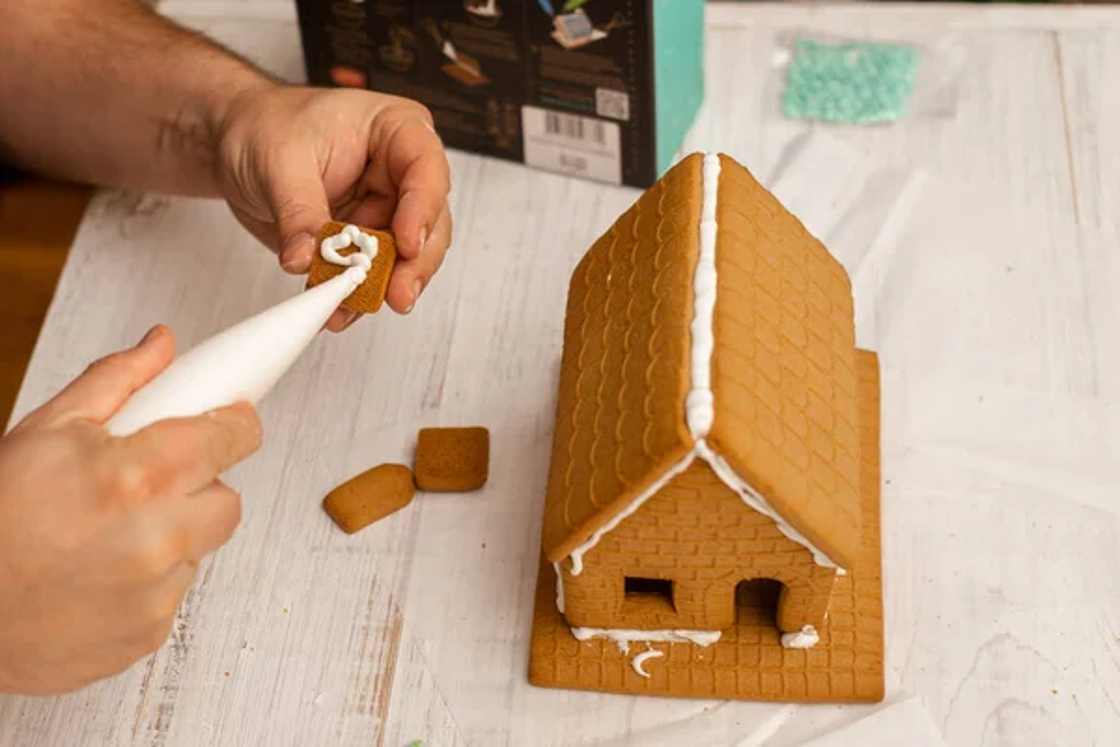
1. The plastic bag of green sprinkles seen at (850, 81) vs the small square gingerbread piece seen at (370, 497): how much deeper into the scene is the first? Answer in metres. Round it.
0.16
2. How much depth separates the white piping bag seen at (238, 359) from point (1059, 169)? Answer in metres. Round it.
0.25
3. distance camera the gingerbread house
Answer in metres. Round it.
0.68
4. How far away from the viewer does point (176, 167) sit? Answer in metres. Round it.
0.91
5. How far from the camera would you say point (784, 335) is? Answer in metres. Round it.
0.72
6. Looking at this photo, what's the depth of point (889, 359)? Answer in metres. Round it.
0.87
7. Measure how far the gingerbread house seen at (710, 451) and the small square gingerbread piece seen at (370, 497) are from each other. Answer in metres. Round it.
0.20
